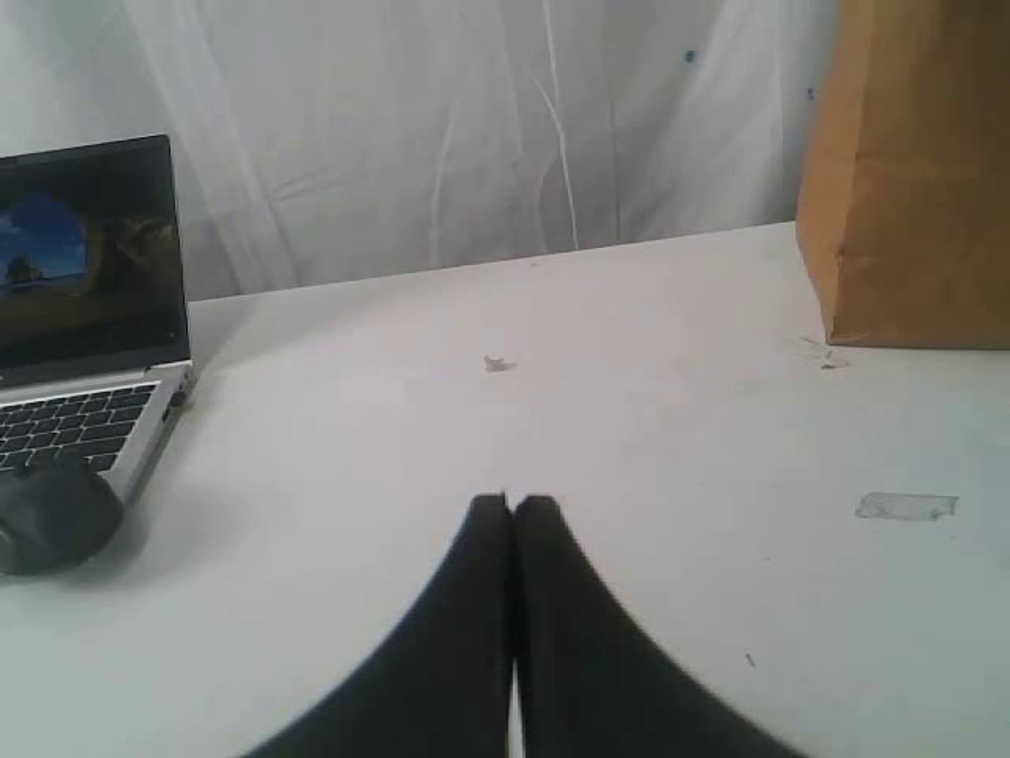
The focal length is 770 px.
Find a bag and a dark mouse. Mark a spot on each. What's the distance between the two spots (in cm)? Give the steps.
Bag: at (923, 176), depth ≈ 47.3 cm
Dark mouse: at (48, 512), depth ≈ 44.0 cm
Difference in the image plane ≈ 54.5 cm
Depth difference = 47.3 - 44.0 = 3.3 cm
Distance = √(difference in the image plane² + depth difference²) = √(54.5² + 3.3²) = 54.6 cm
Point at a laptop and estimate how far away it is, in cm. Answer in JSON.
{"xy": [87, 302], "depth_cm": 63.4}
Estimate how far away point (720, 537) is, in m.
0.417
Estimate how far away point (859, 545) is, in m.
0.400
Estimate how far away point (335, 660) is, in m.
0.380
